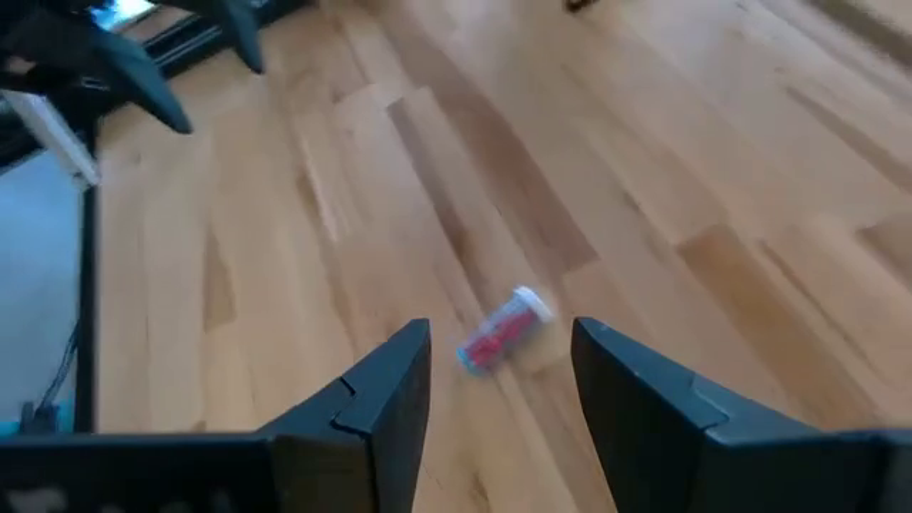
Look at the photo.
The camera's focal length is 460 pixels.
How much distance separates the camera from the pinkish bottle?
A. 29.4 cm
B. 45.9 cm
=> A.
